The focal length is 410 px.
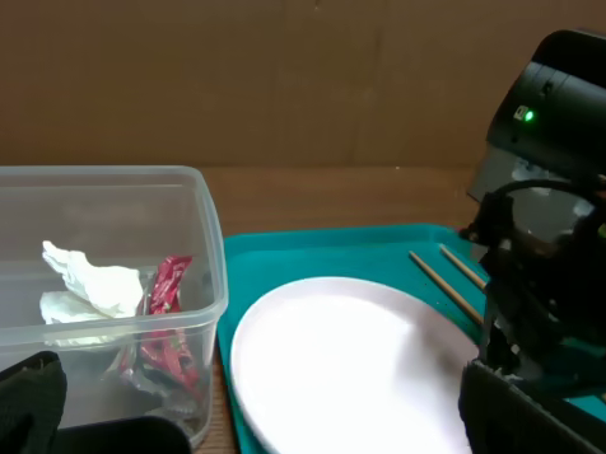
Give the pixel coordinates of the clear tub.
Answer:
(47, 253)

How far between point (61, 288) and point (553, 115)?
1.177 ft

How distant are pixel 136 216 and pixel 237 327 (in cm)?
12.8

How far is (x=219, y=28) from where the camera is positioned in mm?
505

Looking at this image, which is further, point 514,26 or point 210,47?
point 514,26

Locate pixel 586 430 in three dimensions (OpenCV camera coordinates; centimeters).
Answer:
(4.3, 3.1, 6.6)

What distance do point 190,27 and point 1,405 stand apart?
20.25 inches

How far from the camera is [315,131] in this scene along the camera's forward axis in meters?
0.619

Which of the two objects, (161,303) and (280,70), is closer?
(161,303)

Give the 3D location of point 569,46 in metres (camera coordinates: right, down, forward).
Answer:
(0.123, -0.084, 0.203)

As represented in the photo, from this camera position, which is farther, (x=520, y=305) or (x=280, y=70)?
(x=280, y=70)

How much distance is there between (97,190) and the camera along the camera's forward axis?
1.031 ft

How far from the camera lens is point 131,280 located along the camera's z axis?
29.4 centimetres

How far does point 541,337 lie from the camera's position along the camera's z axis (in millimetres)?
220

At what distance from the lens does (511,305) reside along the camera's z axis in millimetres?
246

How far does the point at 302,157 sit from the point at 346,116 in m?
0.088

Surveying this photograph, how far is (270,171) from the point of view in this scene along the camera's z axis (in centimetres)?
61.5

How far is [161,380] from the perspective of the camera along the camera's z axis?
21.2cm
